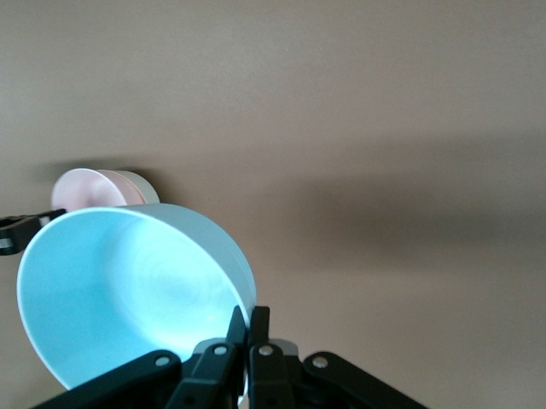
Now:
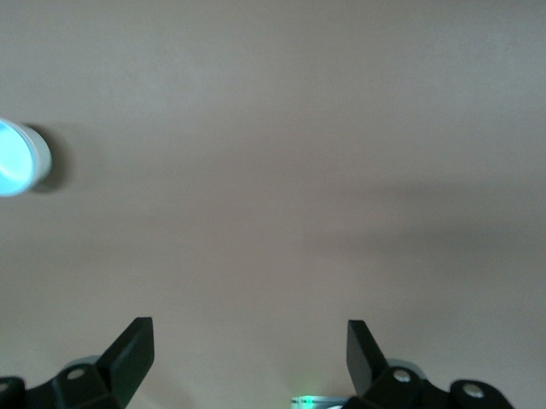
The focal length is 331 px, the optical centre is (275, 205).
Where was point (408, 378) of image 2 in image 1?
on the gripper
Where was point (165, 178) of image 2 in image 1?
[301, 233]
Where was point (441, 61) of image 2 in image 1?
out of view
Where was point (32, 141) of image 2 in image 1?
[139, 189]
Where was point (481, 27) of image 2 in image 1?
out of view
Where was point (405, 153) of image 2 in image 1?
out of view
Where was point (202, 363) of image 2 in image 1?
out of view
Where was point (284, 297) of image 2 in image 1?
[450, 387]
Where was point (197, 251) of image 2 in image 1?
[336, 323]
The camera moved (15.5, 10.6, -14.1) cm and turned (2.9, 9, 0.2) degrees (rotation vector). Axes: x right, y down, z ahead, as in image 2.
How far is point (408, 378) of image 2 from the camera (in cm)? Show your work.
Match in image 1: it moves with the camera, so can't triangulate
Estimated depth: about 10.1 cm
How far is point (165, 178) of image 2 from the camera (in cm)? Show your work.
Match in image 1: (301, 233)
Lens distortion: small
With the camera's turn undone = (301, 233) rotated by (-2.9, -9, -0.2) degrees = (249, 250)
Parallax in x = 249 - 165 = 84 px
Pixels from centre = 249 - 275 = -26 px
Depth = (focal length * move right - pixels from centre * move ahead) / parallax = (331 * 15.5 - (-26) * (-14.1)) / 84 = (5130.5 - 366.6) / 84 = 4763.9 / 84 = 56.7 cm
